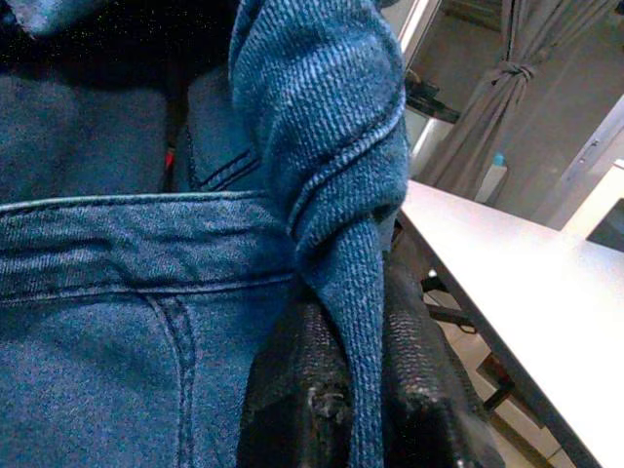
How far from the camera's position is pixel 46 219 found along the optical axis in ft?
0.304

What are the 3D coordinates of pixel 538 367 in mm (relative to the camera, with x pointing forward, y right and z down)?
(340, 198, 119)

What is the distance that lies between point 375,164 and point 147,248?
6.5cm

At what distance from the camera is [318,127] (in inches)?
2.60

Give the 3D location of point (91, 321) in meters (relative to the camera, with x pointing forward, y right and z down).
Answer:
(0.100, -0.056, 0.023)

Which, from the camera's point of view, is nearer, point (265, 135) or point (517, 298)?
point (265, 135)

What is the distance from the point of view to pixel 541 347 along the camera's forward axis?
1.221 feet

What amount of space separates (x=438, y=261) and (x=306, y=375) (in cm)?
44.1

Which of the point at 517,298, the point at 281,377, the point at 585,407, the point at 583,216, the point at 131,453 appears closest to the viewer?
the point at 281,377

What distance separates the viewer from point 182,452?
0.306ft

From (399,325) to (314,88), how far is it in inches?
1.63

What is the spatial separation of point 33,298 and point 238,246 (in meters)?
0.053

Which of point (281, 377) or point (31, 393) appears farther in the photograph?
point (31, 393)

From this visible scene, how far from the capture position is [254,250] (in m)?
0.104

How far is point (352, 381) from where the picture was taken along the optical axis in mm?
61

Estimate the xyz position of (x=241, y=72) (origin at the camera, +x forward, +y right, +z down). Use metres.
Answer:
(0.075, -0.013, -0.030)

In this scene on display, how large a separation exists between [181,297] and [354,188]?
6.2 cm

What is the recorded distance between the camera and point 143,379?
0.328ft

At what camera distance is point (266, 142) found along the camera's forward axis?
0.074 m

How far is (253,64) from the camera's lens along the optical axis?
72 mm

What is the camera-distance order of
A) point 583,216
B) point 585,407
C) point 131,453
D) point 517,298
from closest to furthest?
1. point 131,453
2. point 585,407
3. point 517,298
4. point 583,216

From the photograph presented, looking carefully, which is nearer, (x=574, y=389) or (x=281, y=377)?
(x=281, y=377)

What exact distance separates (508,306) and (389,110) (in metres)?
0.419
